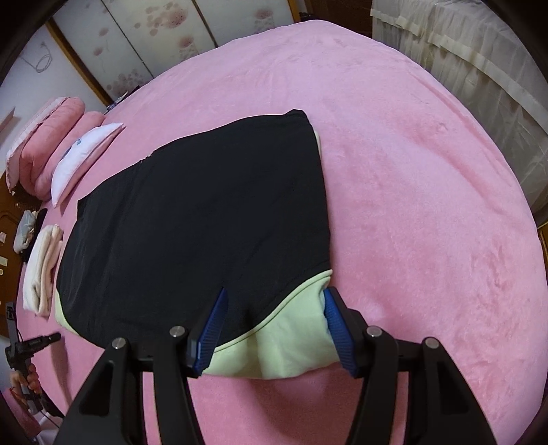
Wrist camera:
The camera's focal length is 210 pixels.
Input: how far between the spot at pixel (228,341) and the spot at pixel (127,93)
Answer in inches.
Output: 94.1 inches
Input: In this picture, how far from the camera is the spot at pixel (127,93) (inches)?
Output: 52.4 inches
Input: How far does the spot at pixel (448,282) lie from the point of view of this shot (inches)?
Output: 5.3 inches
